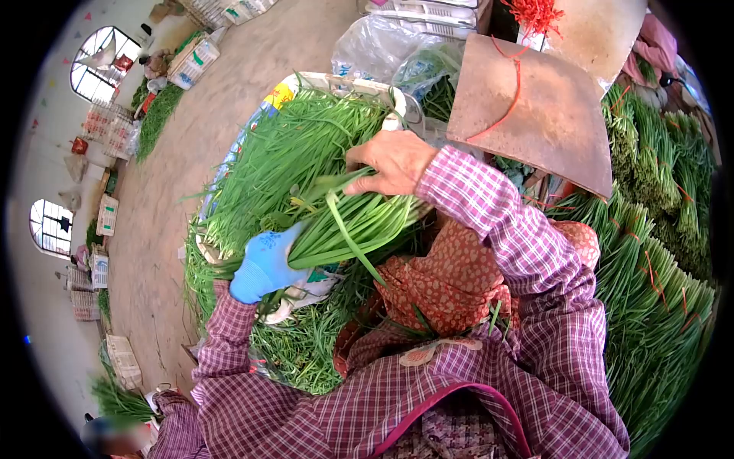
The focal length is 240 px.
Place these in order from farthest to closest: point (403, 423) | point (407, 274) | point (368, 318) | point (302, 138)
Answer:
point (302, 138) → point (368, 318) → point (407, 274) → point (403, 423)

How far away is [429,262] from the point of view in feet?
1.467

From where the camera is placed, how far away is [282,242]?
305 mm

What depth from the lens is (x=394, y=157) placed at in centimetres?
23.4

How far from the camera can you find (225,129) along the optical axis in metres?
1.206

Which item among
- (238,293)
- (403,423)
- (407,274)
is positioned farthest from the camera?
(407,274)

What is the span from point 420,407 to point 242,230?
0.627 metres

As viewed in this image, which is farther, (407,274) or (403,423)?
(407,274)

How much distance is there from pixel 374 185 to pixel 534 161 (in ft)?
1.166

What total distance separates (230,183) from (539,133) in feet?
2.830

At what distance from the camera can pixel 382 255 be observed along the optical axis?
724mm

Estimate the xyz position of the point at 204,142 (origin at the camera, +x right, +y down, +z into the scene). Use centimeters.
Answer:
(-117.1, -58.1, 128.6)

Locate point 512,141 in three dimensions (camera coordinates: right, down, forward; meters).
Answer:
(0.293, -0.170, 0.394)

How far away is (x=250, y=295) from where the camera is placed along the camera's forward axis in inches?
10.56

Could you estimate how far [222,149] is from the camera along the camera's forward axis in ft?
3.933

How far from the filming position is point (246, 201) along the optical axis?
2.044ft

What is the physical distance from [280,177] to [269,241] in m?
0.343

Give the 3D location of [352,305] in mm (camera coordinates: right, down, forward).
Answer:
(-54, 254, 708)

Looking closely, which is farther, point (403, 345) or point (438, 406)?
point (403, 345)

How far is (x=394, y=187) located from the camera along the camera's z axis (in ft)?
0.805

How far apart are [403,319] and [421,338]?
50 millimetres

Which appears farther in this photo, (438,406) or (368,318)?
(368,318)

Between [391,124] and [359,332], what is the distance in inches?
19.15
